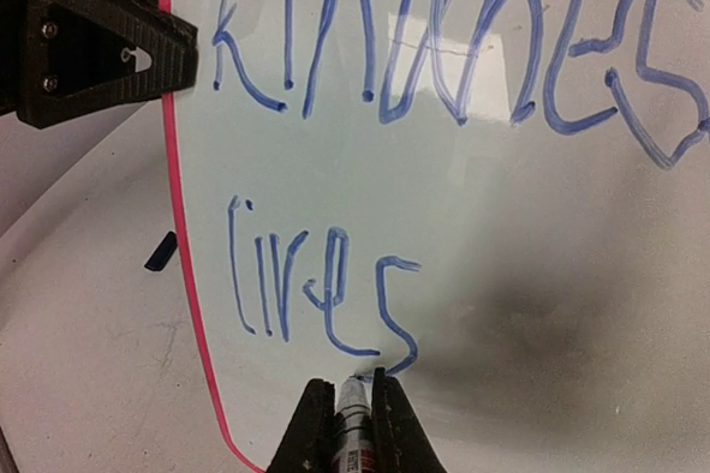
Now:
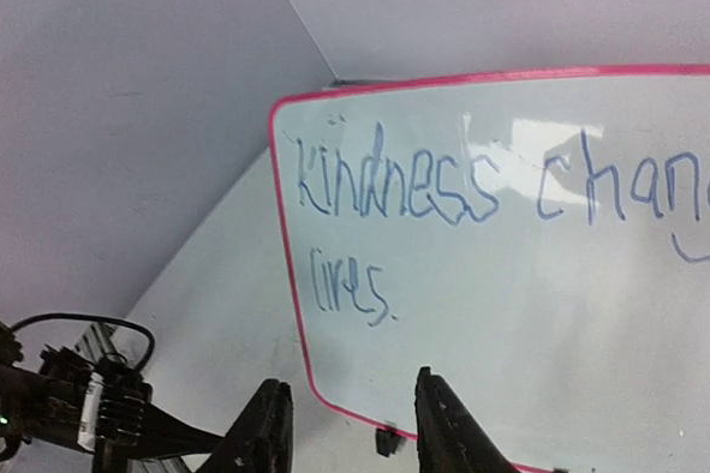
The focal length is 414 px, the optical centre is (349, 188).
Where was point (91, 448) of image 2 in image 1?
out of view
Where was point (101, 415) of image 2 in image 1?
moved
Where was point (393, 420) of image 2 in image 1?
out of view
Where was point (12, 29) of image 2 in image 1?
out of view
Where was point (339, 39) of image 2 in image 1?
out of view
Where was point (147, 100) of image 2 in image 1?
out of view
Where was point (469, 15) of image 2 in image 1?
out of view
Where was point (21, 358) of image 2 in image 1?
out of view
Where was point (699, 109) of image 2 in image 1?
out of view
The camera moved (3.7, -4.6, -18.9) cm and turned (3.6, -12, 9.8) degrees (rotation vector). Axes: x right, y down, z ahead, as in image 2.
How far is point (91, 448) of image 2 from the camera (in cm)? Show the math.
Same point in image 1: out of view, so can't triangulate
Estimated depth ≈ 22.3 cm
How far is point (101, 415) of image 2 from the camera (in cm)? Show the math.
Same point in image 1: it moved, so can't triangulate
Estimated depth ≈ 18.9 cm
